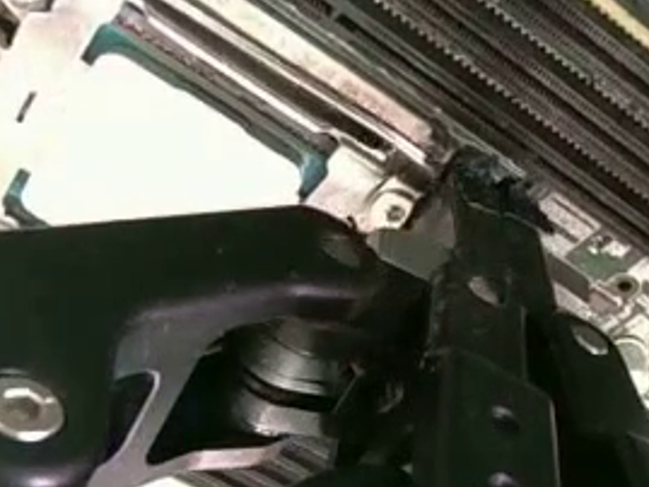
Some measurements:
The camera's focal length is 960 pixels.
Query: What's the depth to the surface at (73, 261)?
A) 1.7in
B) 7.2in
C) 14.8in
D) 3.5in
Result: D
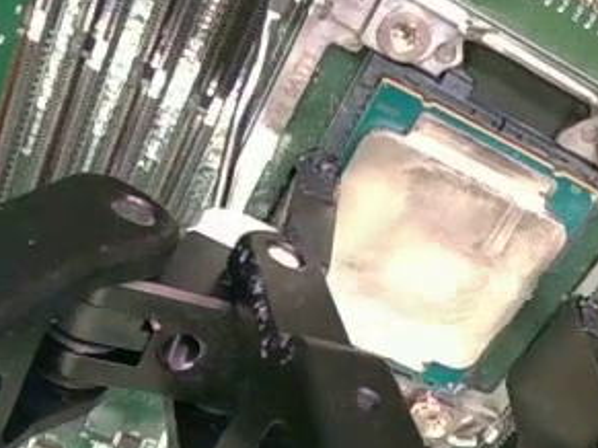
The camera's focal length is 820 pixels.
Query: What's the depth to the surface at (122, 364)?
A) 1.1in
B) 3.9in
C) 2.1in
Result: B
